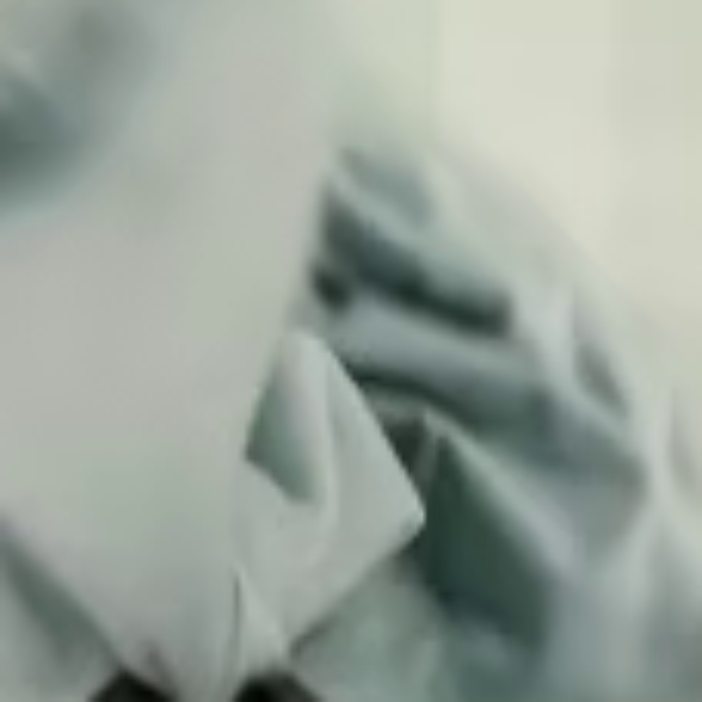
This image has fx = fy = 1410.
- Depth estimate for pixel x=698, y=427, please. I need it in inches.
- I'd say 13.5 inches.
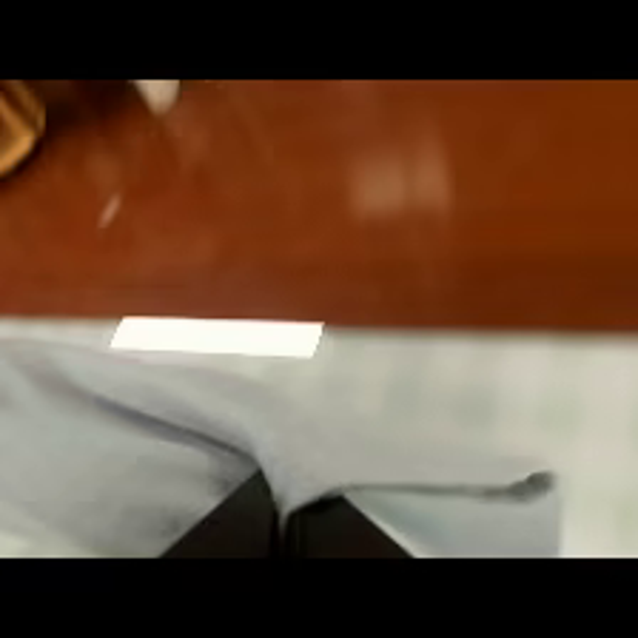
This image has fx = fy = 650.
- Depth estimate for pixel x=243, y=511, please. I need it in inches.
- I'd say 6.1 inches.
